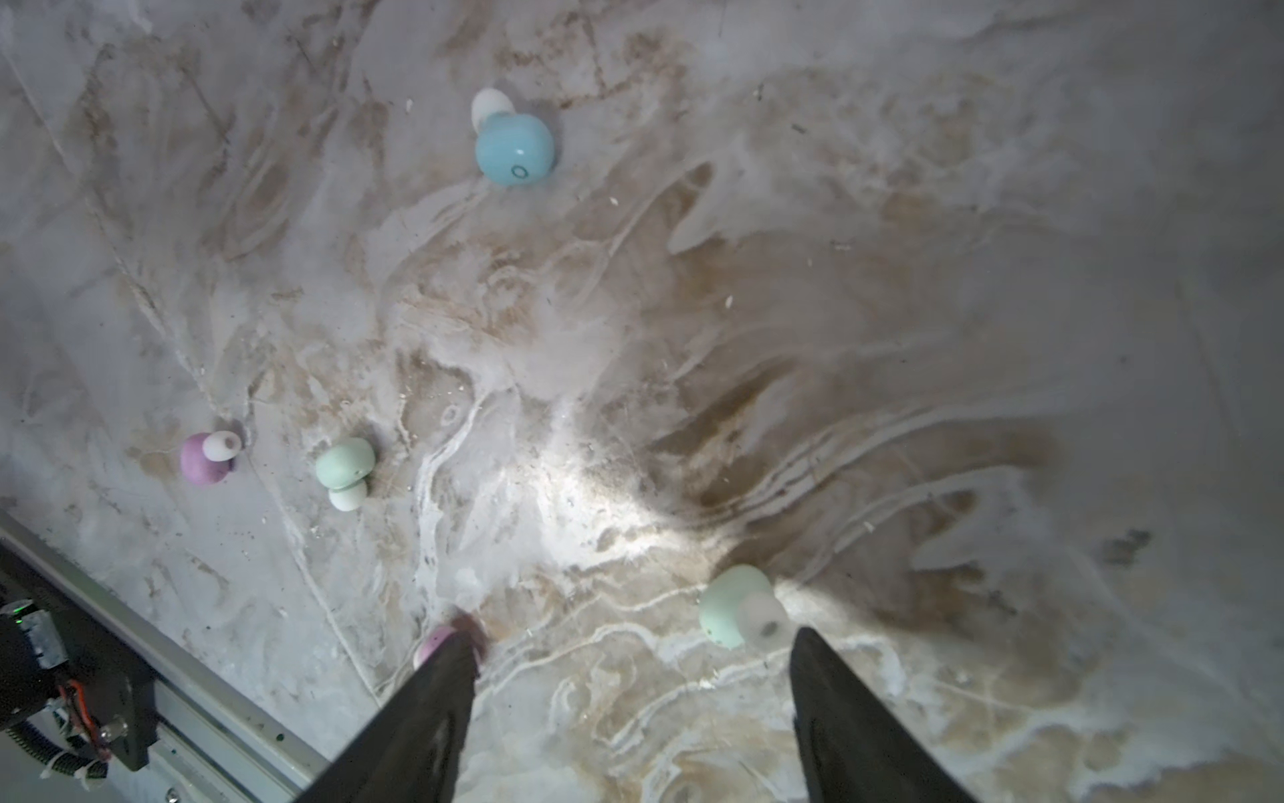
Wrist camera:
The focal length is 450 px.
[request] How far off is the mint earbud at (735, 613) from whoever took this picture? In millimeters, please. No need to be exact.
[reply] About 114 mm.
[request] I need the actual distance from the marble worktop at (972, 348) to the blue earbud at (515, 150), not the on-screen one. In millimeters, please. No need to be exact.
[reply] About 116 mm.
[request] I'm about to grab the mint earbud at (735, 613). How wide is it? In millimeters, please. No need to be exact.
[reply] About 21 mm.
